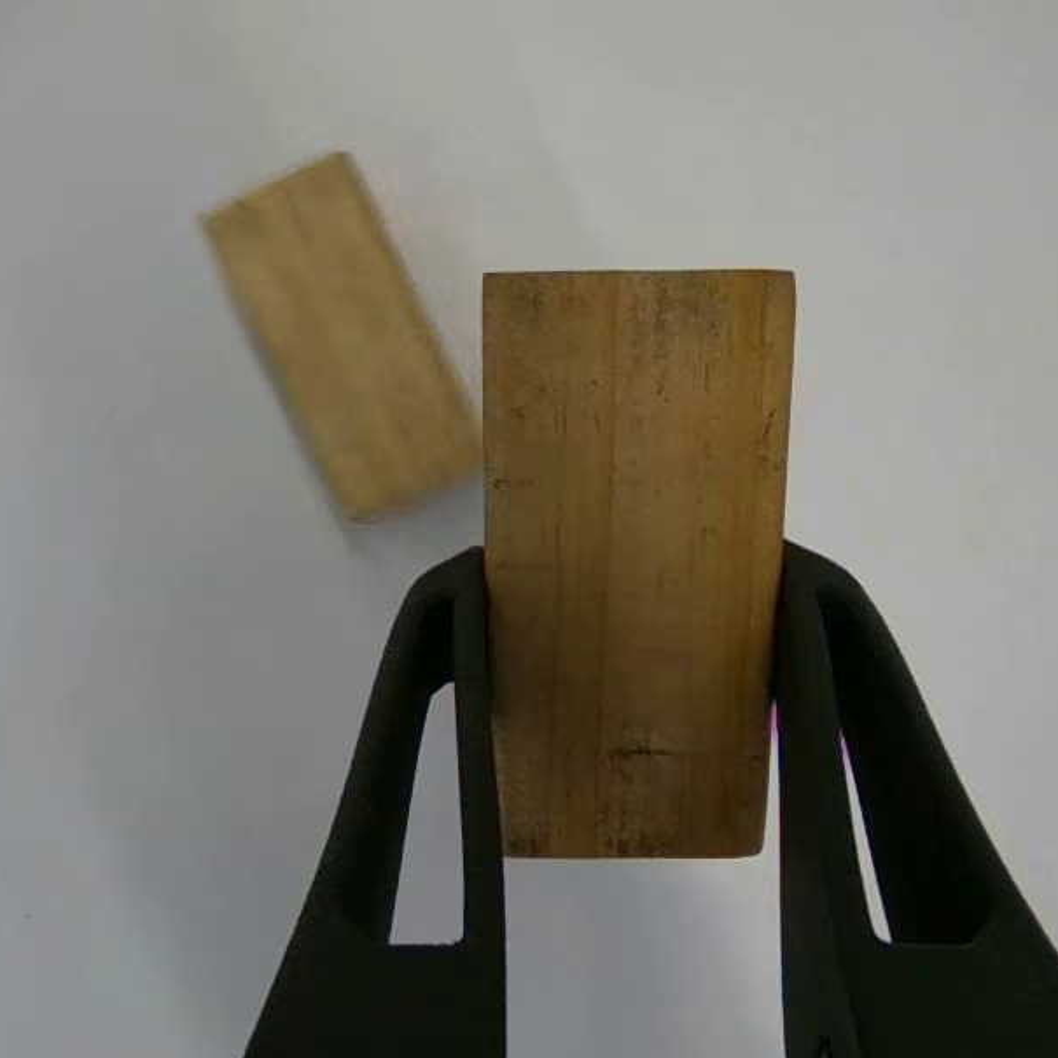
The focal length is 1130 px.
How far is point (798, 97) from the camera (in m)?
0.253
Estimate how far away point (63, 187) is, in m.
0.248
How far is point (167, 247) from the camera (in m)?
0.250
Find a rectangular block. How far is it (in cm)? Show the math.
Position in the image: (637, 560)
Opposite edges: (639, 271), (639, 857)
Apparent size = 857 - 271 = 586 px
True size ~ 6.6 cm
Distance = focal length * true size / apparent size = 1130 * 6.6 / 586 = 12.7 cm
